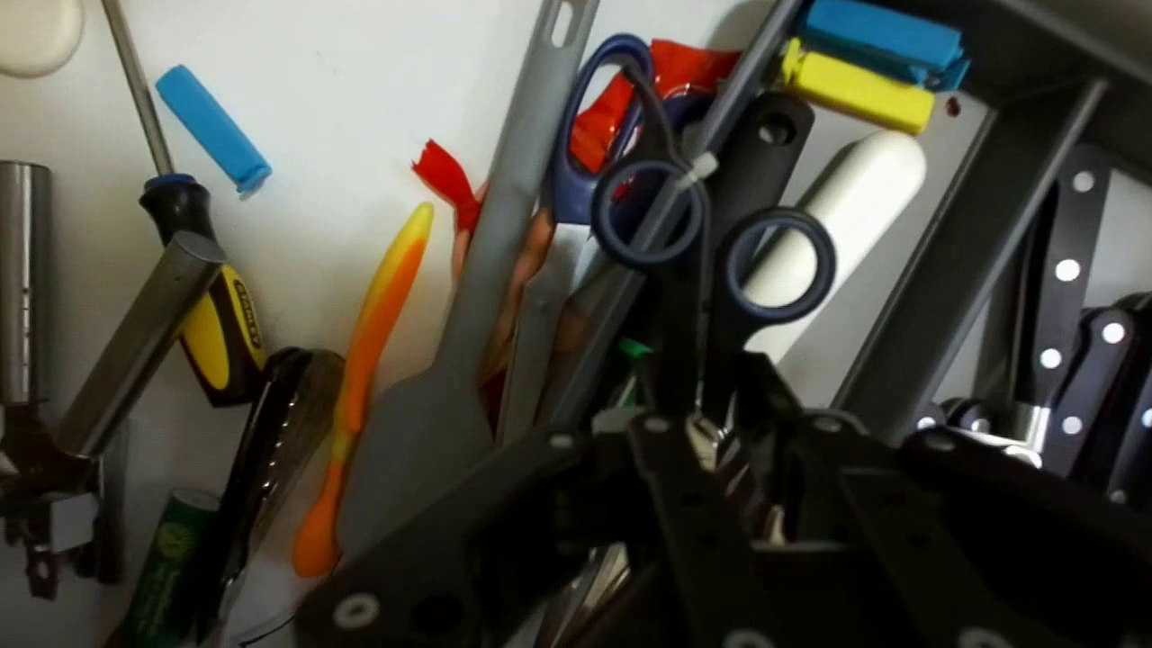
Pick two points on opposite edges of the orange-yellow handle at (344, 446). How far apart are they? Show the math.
Physical span ≈ 15.9 cm
Opposite edges: (308, 577), (409, 217)
Span in the image = √((409 − 308)² + (577 − 217)²) = 374 px
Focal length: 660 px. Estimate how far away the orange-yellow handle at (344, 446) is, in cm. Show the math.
Distance = focal length × physical span / span in the image = 660 × 15.9 / 374 = 28.1 cm
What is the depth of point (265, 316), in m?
0.28
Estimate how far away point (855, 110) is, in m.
0.24
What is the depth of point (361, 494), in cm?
27.4
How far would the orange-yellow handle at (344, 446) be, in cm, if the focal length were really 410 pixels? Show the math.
Distance = focal length × physical span / span in the image = 410 × 15.9 / 374 = 17.4 cm
